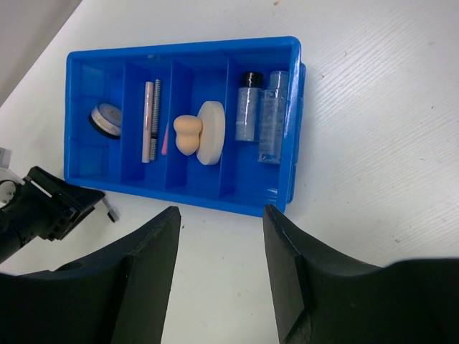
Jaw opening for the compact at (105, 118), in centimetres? 4.7 cm.
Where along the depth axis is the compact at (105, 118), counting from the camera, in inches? 17.0 in.
